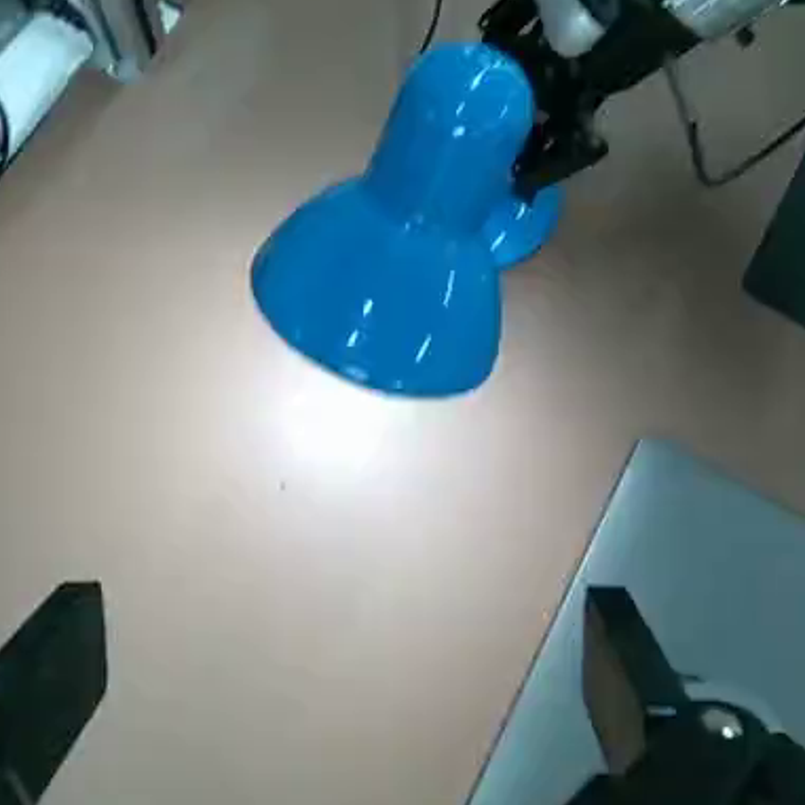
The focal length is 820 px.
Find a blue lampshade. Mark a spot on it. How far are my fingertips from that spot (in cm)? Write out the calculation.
Where the fingertips would meet: at (349, 598), depth ≈ 15.6 cm
Blue lampshade: at (400, 258), depth ≈ 32.0 cm
Forward = object depth - fingertip depth = 32.0 - 15.6 = 16.4 cm
Right of the fingertips ≈ 1.1 cm
Down from the fingertips ≈ -7.9 cm
Distance = √(forward² + right² + down²) = √(16.4² + 1.1² + (-7.9)²) = 18.2 cm
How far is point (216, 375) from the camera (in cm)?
58.6
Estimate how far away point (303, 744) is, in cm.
53.9
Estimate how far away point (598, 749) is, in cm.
54.3
